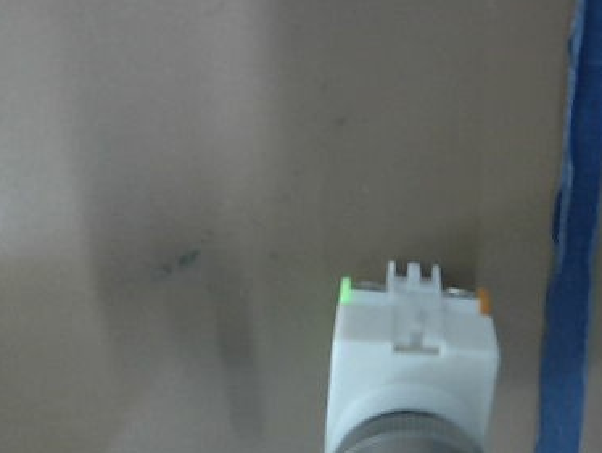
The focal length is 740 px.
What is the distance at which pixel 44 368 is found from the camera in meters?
0.18

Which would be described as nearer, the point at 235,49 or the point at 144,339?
the point at 235,49

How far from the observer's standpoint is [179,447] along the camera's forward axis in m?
0.19

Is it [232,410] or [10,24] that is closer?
[10,24]

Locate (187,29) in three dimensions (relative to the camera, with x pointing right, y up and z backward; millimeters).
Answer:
(-21, 37, -147)

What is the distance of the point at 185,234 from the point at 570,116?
8.4cm

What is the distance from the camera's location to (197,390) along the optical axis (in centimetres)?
17.9

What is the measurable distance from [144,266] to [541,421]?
0.324 feet

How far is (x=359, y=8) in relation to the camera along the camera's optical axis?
14.2cm

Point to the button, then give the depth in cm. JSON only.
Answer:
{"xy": [409, 402], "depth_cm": 12.3}

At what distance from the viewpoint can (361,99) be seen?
5.82 inches

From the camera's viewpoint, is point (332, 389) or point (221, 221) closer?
point (332, 389)

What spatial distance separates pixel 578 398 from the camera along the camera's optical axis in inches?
6.62

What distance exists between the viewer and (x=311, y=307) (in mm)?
167

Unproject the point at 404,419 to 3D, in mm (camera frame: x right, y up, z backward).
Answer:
(17, -31, -118)

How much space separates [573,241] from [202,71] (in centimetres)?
8.4

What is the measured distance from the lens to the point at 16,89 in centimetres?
15.6

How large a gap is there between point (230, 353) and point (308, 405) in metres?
0.02
